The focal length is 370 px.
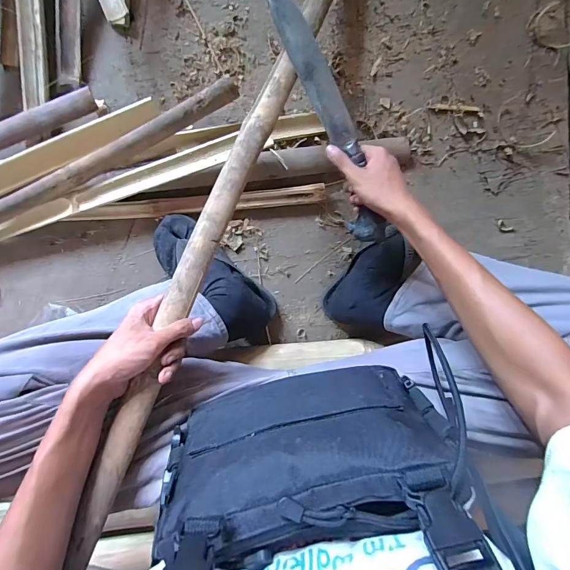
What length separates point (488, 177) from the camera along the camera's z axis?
0.636 metres

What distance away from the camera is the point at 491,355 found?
0.360m

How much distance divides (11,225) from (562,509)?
2.507ft

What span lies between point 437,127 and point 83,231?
62.5 cm

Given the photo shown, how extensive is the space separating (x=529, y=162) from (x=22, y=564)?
826 mm

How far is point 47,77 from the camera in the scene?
0.530 meters

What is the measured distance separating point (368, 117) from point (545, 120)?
0.304 metres

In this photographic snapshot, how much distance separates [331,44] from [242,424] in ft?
1.874

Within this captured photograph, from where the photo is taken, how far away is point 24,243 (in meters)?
0.602

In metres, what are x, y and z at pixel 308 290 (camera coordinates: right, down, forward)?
(0.041, 0.006, 0.668)

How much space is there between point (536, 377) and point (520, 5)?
1.982 feet

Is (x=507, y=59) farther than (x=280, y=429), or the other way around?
(x=507, y=59)

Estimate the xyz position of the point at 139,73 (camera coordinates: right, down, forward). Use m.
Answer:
(-0.240, -0.350, 0.561)

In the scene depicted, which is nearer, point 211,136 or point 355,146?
point 355,146

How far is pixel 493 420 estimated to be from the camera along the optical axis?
404mm

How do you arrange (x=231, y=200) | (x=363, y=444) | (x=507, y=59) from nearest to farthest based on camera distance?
(x=363, y=444), (x=231, y=200), (x=507, y=59)

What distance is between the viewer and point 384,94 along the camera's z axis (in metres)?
0.585

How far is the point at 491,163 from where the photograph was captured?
630 mm

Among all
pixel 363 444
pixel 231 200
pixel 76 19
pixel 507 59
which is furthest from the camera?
pixel 507 59

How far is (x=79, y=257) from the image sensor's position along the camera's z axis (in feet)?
2.033

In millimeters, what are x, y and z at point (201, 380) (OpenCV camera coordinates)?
(-106, 116, 471)

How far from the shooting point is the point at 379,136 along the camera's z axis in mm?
598

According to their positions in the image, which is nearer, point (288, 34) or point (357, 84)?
point (288, 34)
